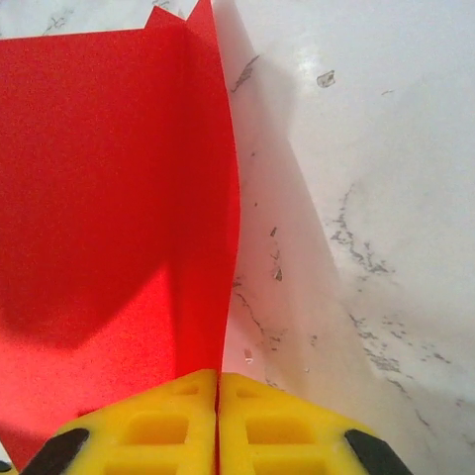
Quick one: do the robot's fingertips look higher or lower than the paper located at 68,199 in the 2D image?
The robot's fingertips are lower in the 2D image.
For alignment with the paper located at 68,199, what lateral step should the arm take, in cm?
Compared with the fingertips, the paper located at 68,199 sits off to the side by 3.7 cm left.
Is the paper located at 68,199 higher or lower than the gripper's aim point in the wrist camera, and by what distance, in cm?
To bring the jaws onto the paper located at 68,199 vertically in the wrist view, the gripper should travel 4.1 cm up.
